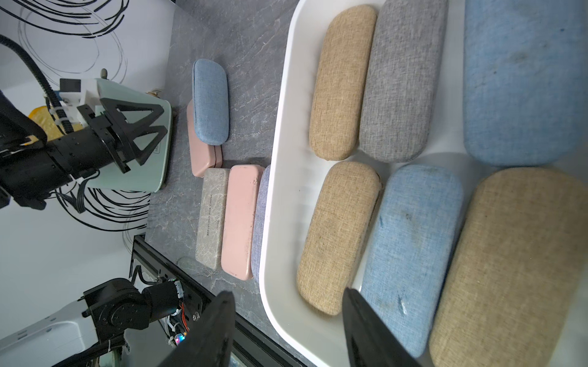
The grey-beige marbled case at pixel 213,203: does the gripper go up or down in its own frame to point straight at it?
Move the gripper down.
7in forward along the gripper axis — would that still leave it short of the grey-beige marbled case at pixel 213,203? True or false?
true
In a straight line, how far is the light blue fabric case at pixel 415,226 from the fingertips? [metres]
Looks like 0.131m.
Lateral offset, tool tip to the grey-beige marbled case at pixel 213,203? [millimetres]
Something like 132mm left.
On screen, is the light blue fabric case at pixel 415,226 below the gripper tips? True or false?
False.
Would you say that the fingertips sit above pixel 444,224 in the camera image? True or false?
False.
